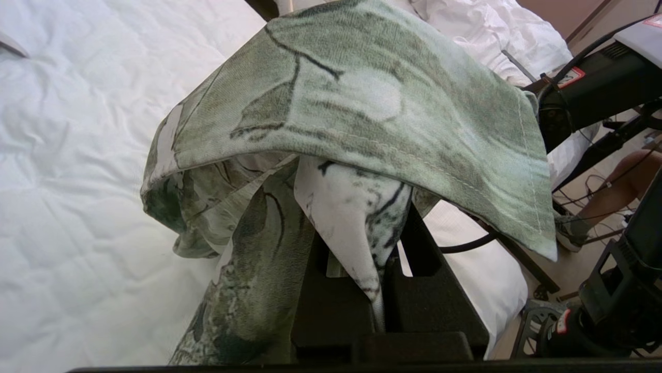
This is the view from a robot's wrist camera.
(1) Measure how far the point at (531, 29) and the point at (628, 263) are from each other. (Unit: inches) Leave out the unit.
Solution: 41.9
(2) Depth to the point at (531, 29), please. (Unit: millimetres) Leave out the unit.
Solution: 1179
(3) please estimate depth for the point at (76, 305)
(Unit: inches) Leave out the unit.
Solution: 14.7
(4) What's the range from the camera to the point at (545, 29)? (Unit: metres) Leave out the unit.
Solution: 1.221
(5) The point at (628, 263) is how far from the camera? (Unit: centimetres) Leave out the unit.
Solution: 41.6
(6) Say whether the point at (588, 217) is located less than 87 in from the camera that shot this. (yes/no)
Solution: Yes.
